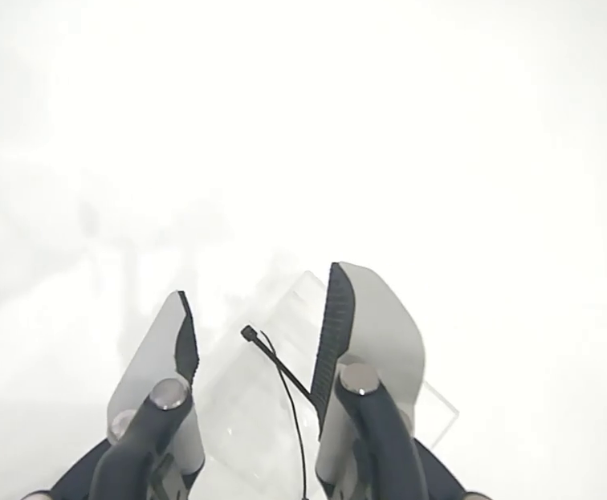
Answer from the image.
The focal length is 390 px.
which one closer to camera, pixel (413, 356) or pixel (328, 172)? pixel (413, 356)
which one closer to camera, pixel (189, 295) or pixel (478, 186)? pixel (189, 295)
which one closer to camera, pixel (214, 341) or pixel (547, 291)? pixel (214, 341)
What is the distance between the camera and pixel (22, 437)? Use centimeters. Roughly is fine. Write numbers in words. fifteen centimetres
